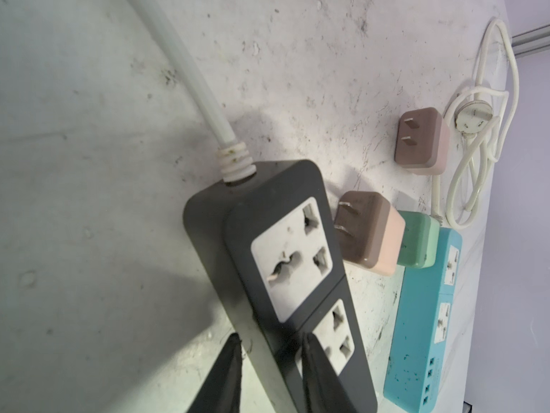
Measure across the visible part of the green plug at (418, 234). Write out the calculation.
True size ≈ 4.1 cm
Edges: (418, 268), (419, 212)
Size in pixels = √((419 - 418)² + (268 - 212)²) = 56 px
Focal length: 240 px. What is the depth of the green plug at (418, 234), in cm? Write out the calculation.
Distance = focal length × true size / size in pixels = 240 × 4.1 / 56 = 17.6 cm
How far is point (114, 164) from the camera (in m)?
0.08
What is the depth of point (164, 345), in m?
0.09
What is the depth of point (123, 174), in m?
0.08
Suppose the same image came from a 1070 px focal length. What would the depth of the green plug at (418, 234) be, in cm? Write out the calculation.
Distance = focal length × true size / size in pixels = 1070 × 4.1 / 56 = 78.3 cm
